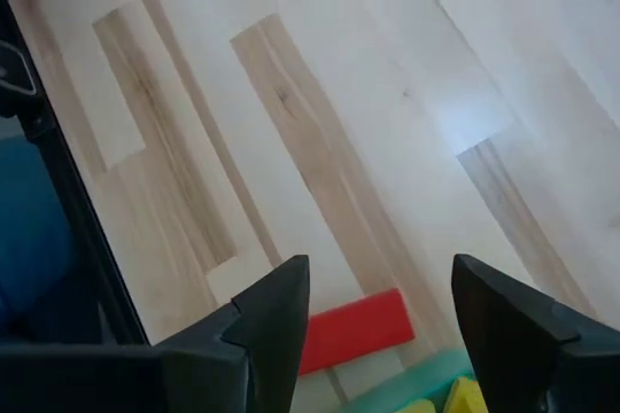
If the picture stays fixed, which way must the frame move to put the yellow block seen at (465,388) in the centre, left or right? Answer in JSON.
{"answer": "right"}
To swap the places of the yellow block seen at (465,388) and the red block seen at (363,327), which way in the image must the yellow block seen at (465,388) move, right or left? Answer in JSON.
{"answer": "left"}
